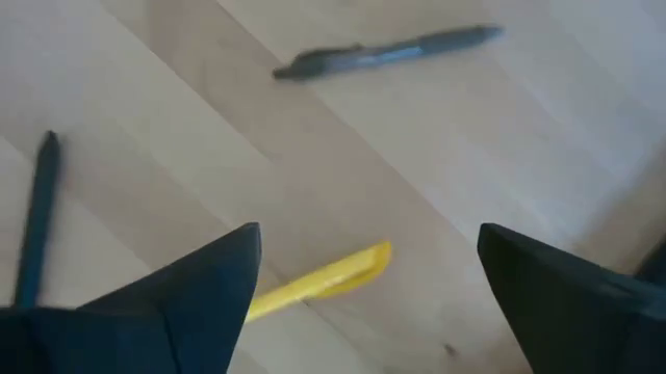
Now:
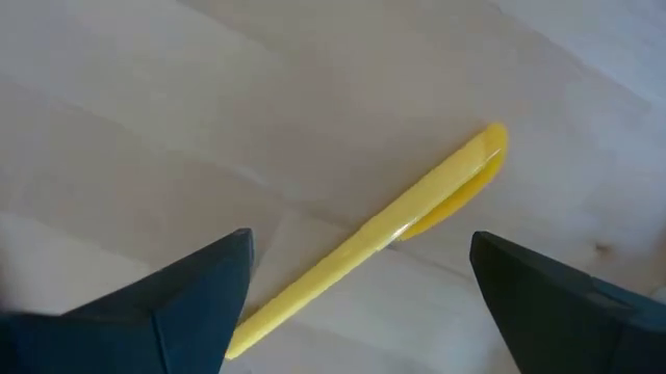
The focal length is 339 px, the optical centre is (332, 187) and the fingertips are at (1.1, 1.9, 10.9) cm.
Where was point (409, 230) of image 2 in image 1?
[318, 294]
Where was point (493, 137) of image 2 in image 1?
[382, 251]
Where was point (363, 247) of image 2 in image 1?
[288, 295]
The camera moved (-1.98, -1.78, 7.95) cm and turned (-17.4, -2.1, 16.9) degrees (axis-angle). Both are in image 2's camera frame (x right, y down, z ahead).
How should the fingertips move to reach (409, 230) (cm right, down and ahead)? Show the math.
Match in image 1: (318, 294)
Lens distortion: small
With the camera's turn undone = (318, 294) rotated by (17.4, 2.1, -16.9) degrees = (346, 187)
Disparity in x = 346 - 409 = -63 px
Pixels from centre = 346 - 332 = 14 px
Depth = (focal length × move right - pixels from centre × move ahead) / disparity = (339 × (-1.98) - 14 × 7.95) / (-63) = (-671.22 - 111.3) / (-63) = -782.52 / (-63) = 12.4 cm
Right of the camera = (x - centre x) × depth / focal length = (409 - 332) × 12.4 / 339 = 2.8 cm
Down from the camera = (y - centre y) × depth / focal length = (230 - 187) × 12.4 / 339 = 1.6 cm
Offset = (right, down, depth) - fingertips = (2.8, 1.6, 12.4) - (1.1, 1.9, 10.9) = (1.7, -0.3, 1.5) cm
Is that point where the fingertips would close? maybe
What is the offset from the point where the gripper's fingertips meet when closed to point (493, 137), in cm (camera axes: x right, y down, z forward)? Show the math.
Match in image 1: (382, 251)
Lens distortion: small
With the camera's turn undone = (382, 251) rotated by (17.4, 2.1, -16.9) degrees = (396, 129)
Disparity in x = 396 - 493 = -97 px
Pixels from centre = 396 - 332 = 64 px
Depth = (focal length × move right - pixels from centre × move ahead) / disparity = (339 × (-1.98) - 64 × 7.95) / (-97) = (-671.22 - 508.8) / (-97) = -1180.02 / (-97) = 12.2 cm
Right of the camera = (x - centre x) × depth / focal length = (493 - 332) × 12.2 / 339 = 5.8 cm
Down from the camera = (y - centre y) × depth / focal length = (137 - 187) × 12.2 / 339 = -1.8 cm
Offset = (right, down, depth) - fingertips = (5.8, -1.8, 12.2) - (1.1, 1.9, 10.9) = (4.7, -3.7, 1.3) cm
Is that point where the fingertips would close? no
